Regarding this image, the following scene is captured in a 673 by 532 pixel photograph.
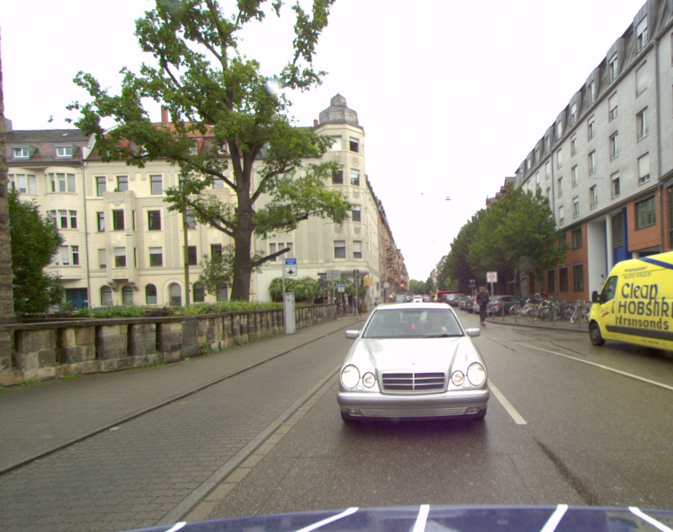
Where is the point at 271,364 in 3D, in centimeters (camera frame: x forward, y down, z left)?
(1087, 254, 151)

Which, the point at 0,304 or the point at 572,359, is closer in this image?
the point at 572,359

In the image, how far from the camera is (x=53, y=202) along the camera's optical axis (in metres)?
47.4

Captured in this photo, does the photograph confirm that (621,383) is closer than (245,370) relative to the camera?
Yes

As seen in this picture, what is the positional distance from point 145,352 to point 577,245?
113 feet

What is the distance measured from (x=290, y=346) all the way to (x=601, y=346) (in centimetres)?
974

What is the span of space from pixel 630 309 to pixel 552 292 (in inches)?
1349

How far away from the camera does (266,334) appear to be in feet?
53.2

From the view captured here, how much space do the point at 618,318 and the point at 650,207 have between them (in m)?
20.2

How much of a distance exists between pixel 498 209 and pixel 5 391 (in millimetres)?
39743

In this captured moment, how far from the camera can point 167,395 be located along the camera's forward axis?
7.74 m

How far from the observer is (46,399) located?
7879mm

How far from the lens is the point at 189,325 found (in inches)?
458

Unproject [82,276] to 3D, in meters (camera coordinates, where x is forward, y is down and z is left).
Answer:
(46.96, 1.39, 23.93)

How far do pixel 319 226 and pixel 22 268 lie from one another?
2901 centimetres

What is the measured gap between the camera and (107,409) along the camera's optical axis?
6930 millimetres

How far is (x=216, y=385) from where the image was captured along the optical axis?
8335 mm

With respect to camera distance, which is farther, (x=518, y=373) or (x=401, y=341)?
(x=518, y=373)

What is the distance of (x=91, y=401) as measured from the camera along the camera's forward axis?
7451 millimetres

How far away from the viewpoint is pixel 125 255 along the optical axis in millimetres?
45304

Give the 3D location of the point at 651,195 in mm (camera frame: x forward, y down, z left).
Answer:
(21255, -4385, -18834)

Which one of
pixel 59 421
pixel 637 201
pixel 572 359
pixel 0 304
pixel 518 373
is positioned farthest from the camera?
pixel 637 201

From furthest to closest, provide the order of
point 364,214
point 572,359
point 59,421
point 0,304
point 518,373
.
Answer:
1. point 364,214
2. point 0,304
3. point 572,359
4. point 518,373
5. point 59,421
